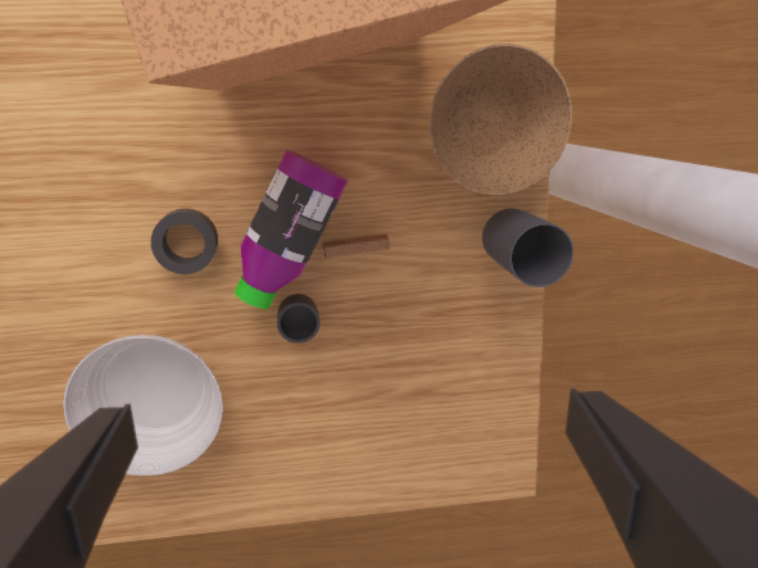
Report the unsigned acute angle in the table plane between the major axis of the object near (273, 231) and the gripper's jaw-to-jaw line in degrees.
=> 61 deg
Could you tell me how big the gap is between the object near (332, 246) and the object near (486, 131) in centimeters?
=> 7.3 cm
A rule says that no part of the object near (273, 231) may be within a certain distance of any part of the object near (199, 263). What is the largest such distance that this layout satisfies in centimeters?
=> 1.9 cm
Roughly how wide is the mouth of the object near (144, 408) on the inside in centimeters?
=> 11.7 cm
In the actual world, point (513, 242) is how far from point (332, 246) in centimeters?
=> 14.0 cm
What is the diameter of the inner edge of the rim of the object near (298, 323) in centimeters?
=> 2.9 cm
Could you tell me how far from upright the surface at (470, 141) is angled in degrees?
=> 90 deg
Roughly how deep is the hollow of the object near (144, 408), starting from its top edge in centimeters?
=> 3.8 cm
